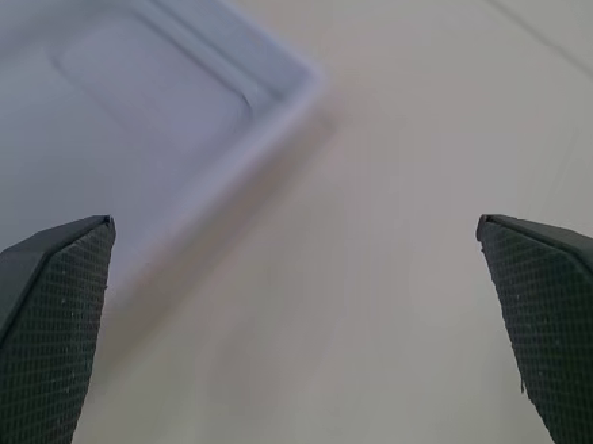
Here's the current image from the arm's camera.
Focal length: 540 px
The spot at (221, 94) sits 19.5 cm from the camera.
Seen from the camera, the spot at (299, 153) lies at a depth of 19.3 cm.
The estimated depth of the spot at (538, 358) from the camera is 8.7 cm.
The distance between the lens and the spot at (41, 325) is 6.8 cm.
The z-distance from the camera to the spot at (448, 0) is 27.0 cm.
Taking depth into account, the spot at (221, 94) and the spot at (274, 410) are 11.3 cm apart.
